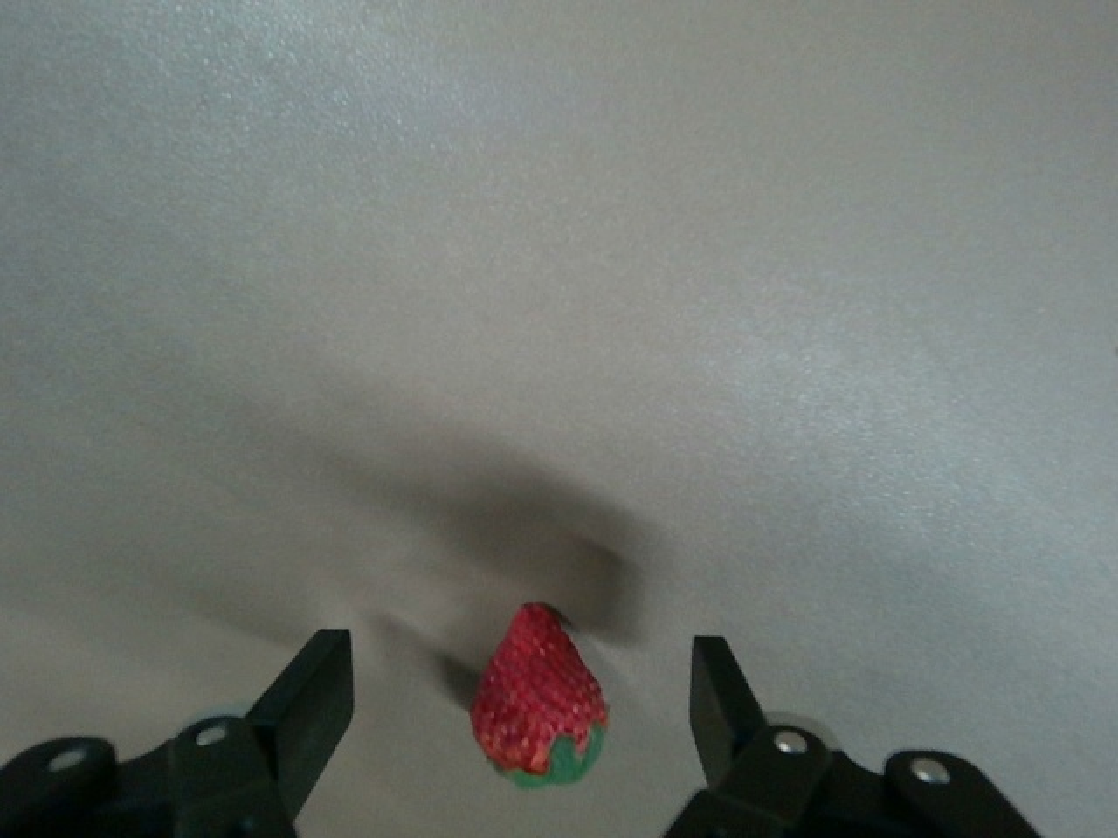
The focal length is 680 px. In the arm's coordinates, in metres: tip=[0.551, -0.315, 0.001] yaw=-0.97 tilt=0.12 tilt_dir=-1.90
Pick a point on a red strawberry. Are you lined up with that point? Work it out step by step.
Red strawberry: at (537, 714)
Spot straight below the gripper: (521, 682)
Error right in the picture ≈ 0.004 m
Error up in the picture ≈ 0.002 m
Picture right, in the arm's axes = (cos(yaw), sin(yaw)) = (cos(-0.97), sin(-0.97)) = (0.565, -0.825)
Picture up, in the arm's axes = (-sin(yaw), cos(yaw)) = (0.825, 0.565)
Move = error right × picture right + error up × picture up = 0.004 × (0.565, -0.825) + 0.002 × (0.825, 0.565) = (0.004, -0.002) m
Target = tip + move = (0.551, -0.315) + (0.004, -0.002) = (0.555, -0.317) m
Distance to move = √(0.004² + (-0.002)²) = 0.004 m
Lined up (within 0.02 m)? 0.004 < 0.02, so yes
